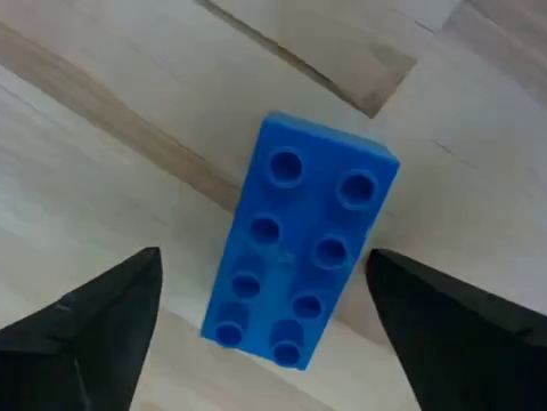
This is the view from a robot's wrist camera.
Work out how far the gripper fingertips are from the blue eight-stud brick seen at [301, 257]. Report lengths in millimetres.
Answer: 23 millimetres
